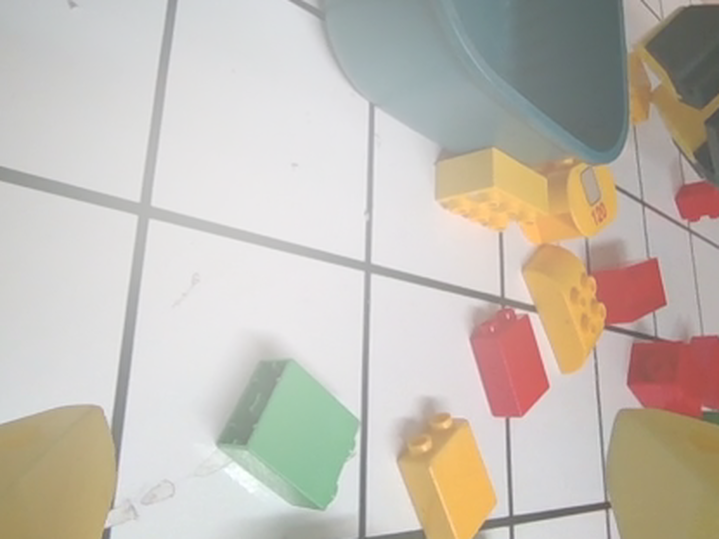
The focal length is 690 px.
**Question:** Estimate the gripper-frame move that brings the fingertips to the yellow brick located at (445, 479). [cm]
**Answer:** Right by 3.4 cm, then down by 14.1 cm, then forward by 11.5 cm

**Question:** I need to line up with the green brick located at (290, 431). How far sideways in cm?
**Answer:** Left by 2.0 cm

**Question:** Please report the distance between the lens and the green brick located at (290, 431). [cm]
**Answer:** 21.1 cm

